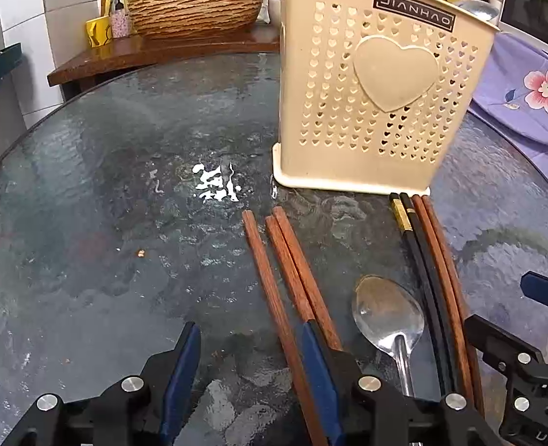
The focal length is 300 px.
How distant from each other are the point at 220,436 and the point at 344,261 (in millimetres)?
120

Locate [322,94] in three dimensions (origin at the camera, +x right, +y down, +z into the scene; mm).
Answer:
(31, -80, 172)

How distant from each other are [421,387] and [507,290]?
11.8cm

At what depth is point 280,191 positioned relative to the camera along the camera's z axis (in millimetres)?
221

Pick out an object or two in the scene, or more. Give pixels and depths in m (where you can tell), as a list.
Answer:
- cream perforated utensil holder (380, 84): 0.162 m
- metal spoon (390, 313): 0.141 m
- woven basin (195, 11): 0.574 m
- round glass table (83, 225)

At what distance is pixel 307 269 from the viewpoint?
0.539 ft

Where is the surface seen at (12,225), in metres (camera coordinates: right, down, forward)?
(-0.215, -0.004, 0.178)

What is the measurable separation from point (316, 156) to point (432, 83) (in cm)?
9.7

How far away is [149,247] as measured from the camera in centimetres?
17.4

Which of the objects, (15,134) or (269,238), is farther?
(15,134)

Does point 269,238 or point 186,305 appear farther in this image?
point 269,238

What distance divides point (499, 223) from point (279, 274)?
223 mm

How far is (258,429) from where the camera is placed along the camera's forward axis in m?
0.107

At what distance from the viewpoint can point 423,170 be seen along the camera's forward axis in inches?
8.33

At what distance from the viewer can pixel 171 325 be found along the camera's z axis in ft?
0.455

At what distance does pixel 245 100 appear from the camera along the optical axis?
1.138ft

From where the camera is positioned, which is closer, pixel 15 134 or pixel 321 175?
pixel 321 175

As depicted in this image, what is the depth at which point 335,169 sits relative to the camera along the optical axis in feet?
0.702
